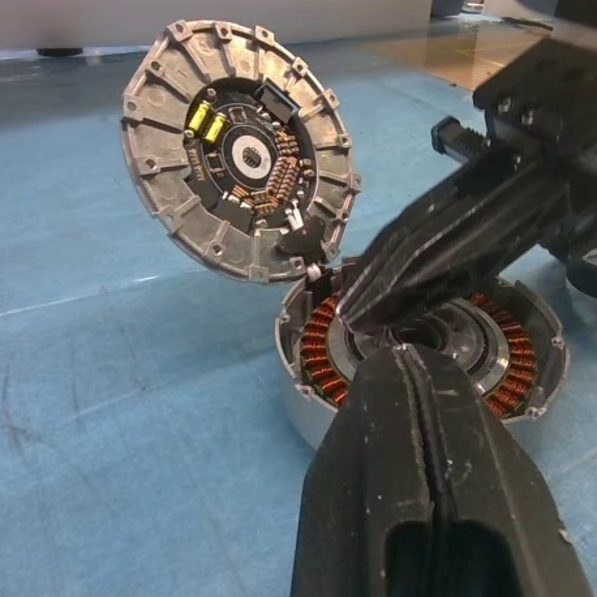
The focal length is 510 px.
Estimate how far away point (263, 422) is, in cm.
17.7
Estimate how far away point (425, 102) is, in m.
0.472
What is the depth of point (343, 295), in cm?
16.3
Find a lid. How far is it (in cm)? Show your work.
Pixel: (236, 144)
Edges: (145, 57), (338, 250)
Size in the image = √((338 − 145)² + (250 − 57)²) = 273 px
Physical size ≈ 8.8 cm
Depth = focal length × physical size ÷ size in the image = 510 × 8.8 ÷ 273 = 16.4 cm
